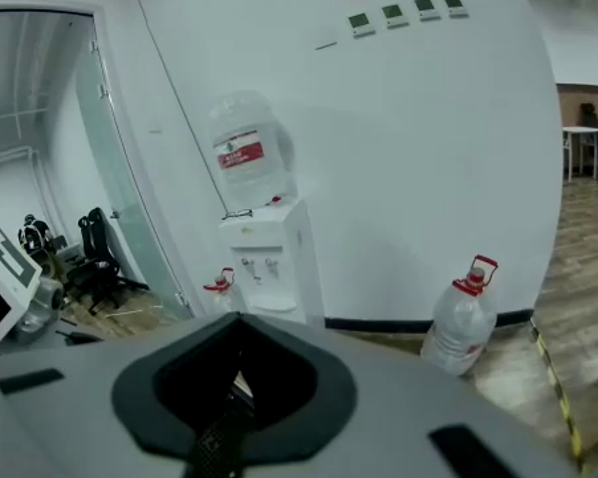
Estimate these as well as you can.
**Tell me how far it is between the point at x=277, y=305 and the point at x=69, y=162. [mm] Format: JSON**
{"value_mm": 3067}

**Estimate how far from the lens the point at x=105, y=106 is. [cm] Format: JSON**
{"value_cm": 60.0}

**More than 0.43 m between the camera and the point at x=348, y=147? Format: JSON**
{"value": true}

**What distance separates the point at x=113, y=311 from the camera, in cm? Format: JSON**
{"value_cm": 148.8}

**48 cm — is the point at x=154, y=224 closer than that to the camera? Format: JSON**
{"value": false}

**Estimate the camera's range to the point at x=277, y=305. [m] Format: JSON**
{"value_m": 0.823}

